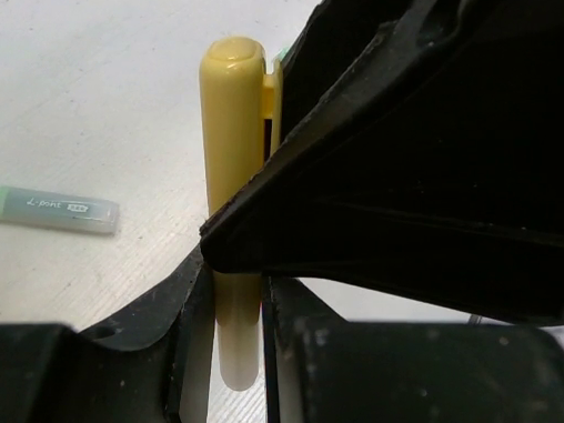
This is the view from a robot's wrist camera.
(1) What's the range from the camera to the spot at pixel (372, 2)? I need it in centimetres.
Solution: Estimated at 10.0 cm.
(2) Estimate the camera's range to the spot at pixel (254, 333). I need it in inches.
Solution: 5.5 in, roughly.
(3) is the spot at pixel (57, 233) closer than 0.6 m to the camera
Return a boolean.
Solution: True
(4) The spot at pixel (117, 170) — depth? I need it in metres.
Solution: 0.325 m or so.
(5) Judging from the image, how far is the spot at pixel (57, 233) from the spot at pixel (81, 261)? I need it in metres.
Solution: Somewhere around 0.026 m.
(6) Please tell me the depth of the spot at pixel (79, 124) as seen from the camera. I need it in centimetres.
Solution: About 32.8 cm.
